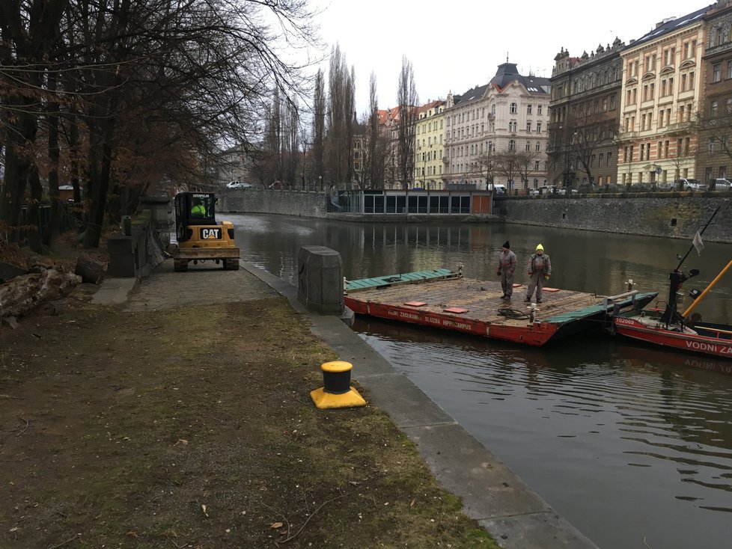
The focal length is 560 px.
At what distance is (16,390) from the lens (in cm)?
623

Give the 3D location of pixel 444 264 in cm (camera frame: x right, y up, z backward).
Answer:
(434, 56, -3078)

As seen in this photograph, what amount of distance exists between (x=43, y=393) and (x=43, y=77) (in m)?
8.12

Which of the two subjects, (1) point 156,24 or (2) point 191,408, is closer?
(2) point 191,408

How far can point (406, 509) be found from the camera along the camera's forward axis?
405cm

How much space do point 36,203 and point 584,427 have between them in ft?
55.1

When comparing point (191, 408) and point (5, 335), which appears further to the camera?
point (5, 335)

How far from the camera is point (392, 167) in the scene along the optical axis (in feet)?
262

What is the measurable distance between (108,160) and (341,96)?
54358mm

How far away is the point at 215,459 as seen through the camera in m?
4.73

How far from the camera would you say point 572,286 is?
23062 millimetres

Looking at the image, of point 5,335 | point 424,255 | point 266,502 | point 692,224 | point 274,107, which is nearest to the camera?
point 266,502

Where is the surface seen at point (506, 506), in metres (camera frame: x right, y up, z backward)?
(1.03, -1.71, -4.12)

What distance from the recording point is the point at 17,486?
166 inches

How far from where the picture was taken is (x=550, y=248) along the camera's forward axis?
38.8 m

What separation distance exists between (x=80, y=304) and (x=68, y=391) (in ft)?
17.8

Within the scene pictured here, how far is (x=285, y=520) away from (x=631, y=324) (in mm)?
12372

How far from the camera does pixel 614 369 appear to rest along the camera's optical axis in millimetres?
12500

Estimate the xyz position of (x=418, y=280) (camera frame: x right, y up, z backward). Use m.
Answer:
(1.92, -0.21, -20.67)

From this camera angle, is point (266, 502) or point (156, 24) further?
point (156, 24)

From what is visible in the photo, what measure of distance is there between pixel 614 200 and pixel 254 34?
1913 inches

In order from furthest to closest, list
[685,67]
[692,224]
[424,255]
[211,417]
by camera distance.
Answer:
[685,67] > [692,224] > [424,255] > [211,417]

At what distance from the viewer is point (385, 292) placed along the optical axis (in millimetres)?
18609
